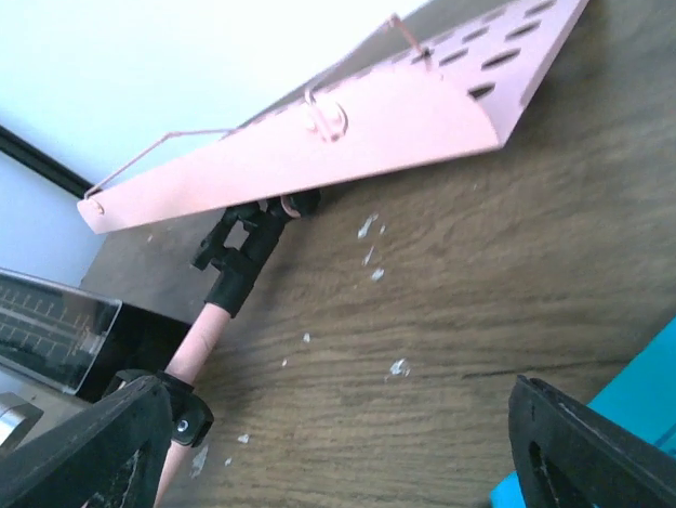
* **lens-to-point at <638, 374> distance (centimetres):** 15.0
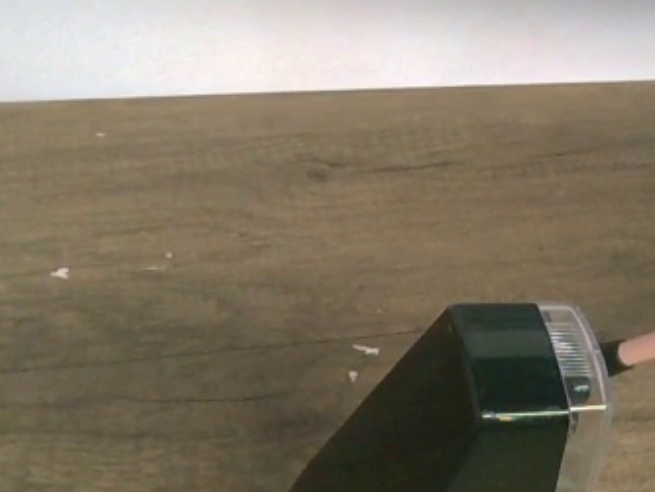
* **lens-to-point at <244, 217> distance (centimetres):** 49.7
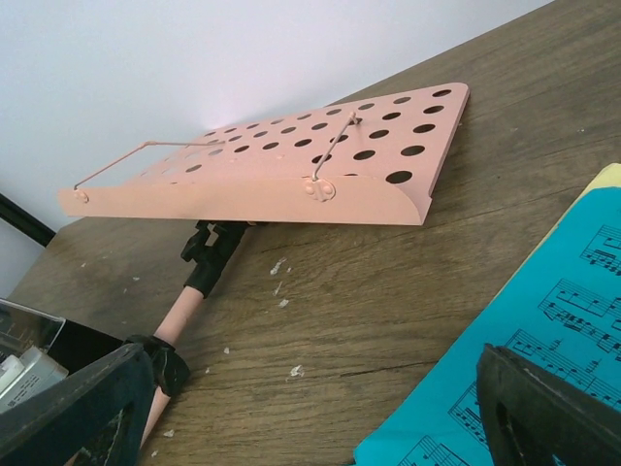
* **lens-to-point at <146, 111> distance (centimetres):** 58.6
